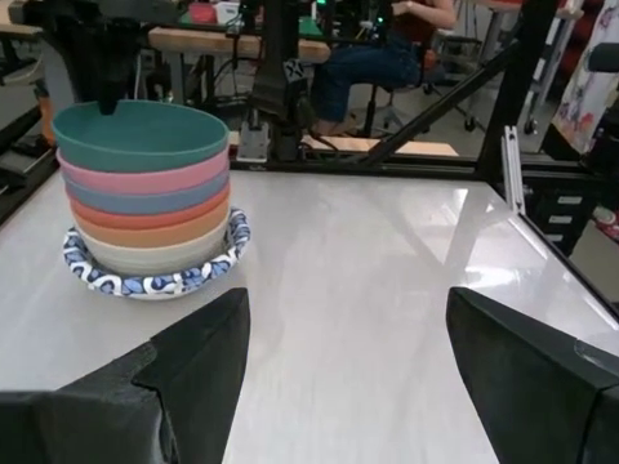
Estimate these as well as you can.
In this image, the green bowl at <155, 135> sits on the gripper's left.
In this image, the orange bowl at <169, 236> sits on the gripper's left.
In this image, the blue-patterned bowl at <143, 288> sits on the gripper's left.
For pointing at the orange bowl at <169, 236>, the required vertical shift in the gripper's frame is down.
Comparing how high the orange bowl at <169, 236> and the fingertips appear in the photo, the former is higher.
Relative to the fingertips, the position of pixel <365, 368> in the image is lower.
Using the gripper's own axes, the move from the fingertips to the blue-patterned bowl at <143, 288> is 0.172 meters left, 0.130 meters down and 0.266 meters forward.
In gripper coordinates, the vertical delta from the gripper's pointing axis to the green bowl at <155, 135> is 0.004 meters up.
